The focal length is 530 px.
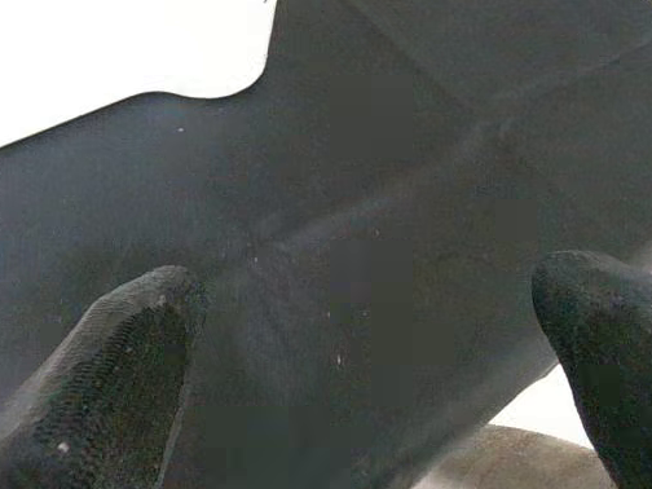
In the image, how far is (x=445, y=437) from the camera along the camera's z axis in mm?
225

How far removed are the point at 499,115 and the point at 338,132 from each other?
10.2 centimetres

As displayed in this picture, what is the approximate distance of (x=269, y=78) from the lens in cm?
29.5

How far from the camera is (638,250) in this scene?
27.9 cm

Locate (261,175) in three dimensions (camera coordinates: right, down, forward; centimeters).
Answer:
(-3.2, -3.5, 26.4)

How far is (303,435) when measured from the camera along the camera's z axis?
21.2cm

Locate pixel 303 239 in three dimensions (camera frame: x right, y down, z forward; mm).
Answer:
(-10, -2, 251)

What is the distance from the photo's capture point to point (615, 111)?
327 millimetres

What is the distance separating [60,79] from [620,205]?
0.29 meters

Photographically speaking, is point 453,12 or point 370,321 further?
point 453,12

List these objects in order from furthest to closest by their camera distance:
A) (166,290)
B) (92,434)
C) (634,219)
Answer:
1. (634,219)
2. (166,290)
3. (92,434)

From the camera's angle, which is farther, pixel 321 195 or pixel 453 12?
pixel 453 12

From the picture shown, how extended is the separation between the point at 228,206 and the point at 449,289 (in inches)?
4.43

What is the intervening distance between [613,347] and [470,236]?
0.628 feet

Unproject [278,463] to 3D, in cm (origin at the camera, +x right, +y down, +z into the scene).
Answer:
(-1.8, 8.4, 20.7)

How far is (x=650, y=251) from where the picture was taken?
28.1 cm

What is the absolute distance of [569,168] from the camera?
0.30 m

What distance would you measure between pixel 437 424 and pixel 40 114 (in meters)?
0.23

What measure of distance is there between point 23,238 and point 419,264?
179 millimetres

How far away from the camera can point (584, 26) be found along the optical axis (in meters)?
0.37

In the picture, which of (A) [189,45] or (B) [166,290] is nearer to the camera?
(B) [166,290]

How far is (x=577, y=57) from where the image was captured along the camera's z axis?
34.8 centimetres

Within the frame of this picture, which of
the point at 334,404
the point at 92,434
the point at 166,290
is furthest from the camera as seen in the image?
the point at 334,404
